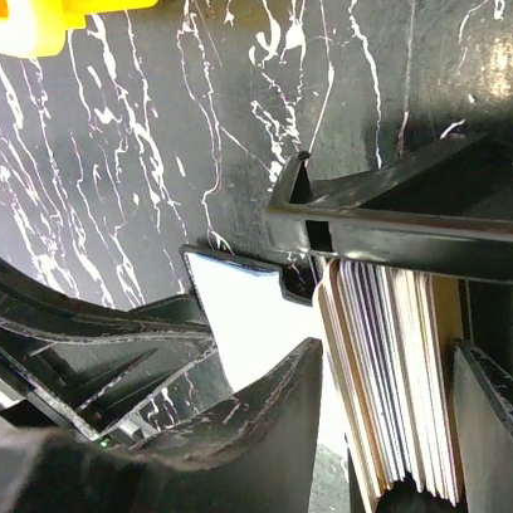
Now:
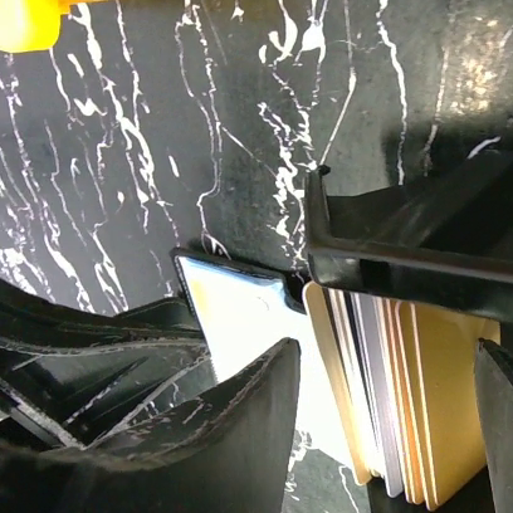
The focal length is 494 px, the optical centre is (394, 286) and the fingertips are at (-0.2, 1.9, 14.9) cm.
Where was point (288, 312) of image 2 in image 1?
[285, 302]
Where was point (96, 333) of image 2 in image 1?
[108, 325]
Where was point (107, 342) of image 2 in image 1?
[117, 333]
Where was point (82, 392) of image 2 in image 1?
[96, 381]
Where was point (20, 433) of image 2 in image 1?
[36, 415]
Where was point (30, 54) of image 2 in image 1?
[56, 69]
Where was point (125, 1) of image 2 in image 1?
[132, 13]
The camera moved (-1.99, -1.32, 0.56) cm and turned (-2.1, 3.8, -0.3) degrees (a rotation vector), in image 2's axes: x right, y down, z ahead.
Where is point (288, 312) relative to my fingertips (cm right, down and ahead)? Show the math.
Same point in image 1: (285, 302)
Lens distortion: small
Without the rotation = (285, 302) rotated by (2.1, -3.8, 0.3) degrees = (250, 283)
Shift in x = 250 - 288 = -38 px
Pixels from centre = 250 - 394 = -144 px
Depth = (focal length × move right - pixels from centre × move ahead) / shift = (494 × (-1.99) - (-144) × 0.56) / (-38) = (-983.06 - (-80.64)) / (-38) = -902.42 / (-38) = 23.7 cm
Right of the camera = (x - centre x) × depth / focal length = (288 - 394) × 23.7 / 494 = -5.1 cm
Down from the camera = (y - centre y) × depth / focal length = (312 - 286) × 23.7 / 494 = 1.2 cm
From the fingertips = (right, down, depth) - fingertips = (-5.1, 1.2, 23.7) - (-0.2, 1.9, 14.9) = (-4.9, -0.7, 8.8) cm
Between the fingers? no
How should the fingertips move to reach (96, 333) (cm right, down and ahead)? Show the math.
Same point in image 1: (108, 325)
Lens distortion: small
Without the rotation = (108, 325) rotated by (2.1, -3.8, 0.3) degrees = (63, 306)
Shift in x = 63 - 96 = -33 px
Pixels from centre = 63 - 394 = -331 px
Depth = (focal length × move right - pixels from centre × move ahead) / shift = (494 × (-1.99) - (-331) × 0.56) / (-33) = (-983.06 - (-185.36)) / (-33) = -797.7 / (-33) = 24.2 cm
Right of the camera ≈ -14.8 cm
Down from the camera ≈ 2.3 cm
From the fingertips = (right, down, depth) - fingertips = (-14.8, 2.3, 24.2) - (-0.2, 1.9, 14.9) = (-14.6, 0.4, 9.3) cm
Between the fingers? no
